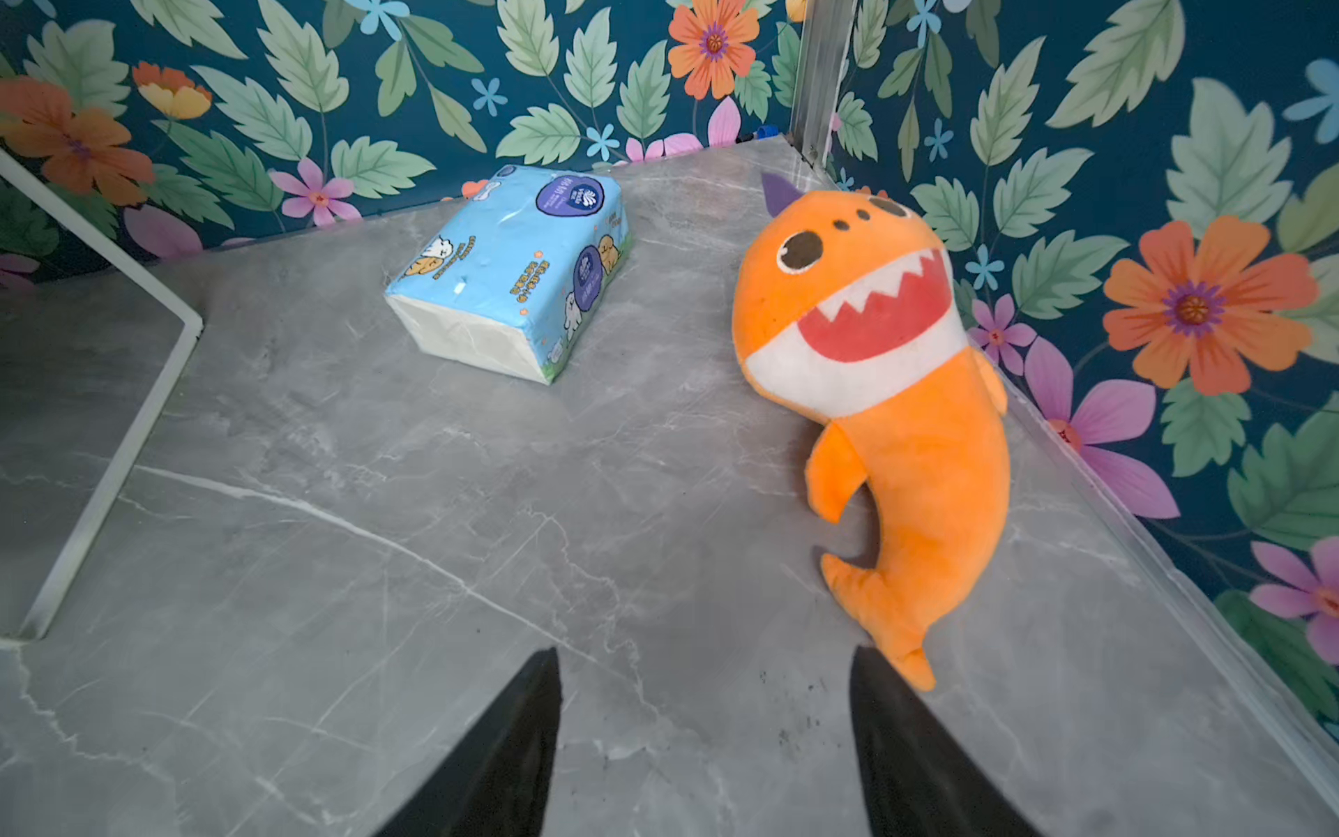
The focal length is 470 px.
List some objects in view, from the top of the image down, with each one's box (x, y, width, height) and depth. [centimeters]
1. blue tissue pack: [386, 165, 244, 219], 26.9 cm
2. orange shark plush toy: [733, 174, 276, 516], 21.6 cm

